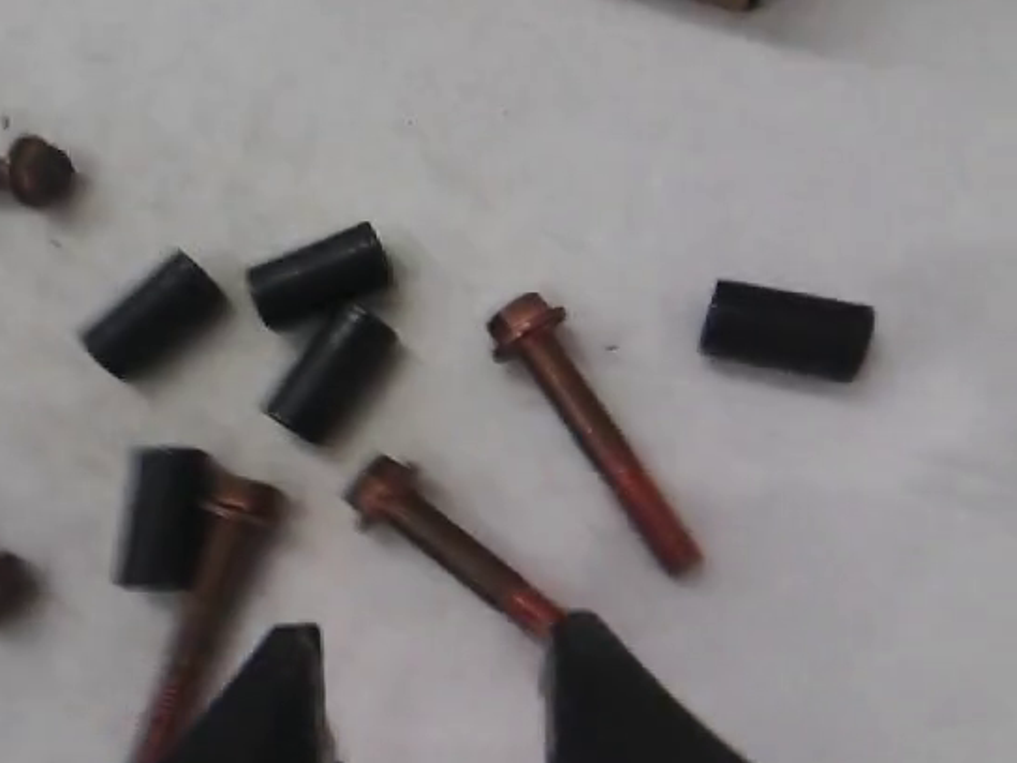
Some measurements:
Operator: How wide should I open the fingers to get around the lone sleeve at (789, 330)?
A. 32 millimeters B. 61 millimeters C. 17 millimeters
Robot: C
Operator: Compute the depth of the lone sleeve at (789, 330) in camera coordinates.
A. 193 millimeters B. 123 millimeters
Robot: A
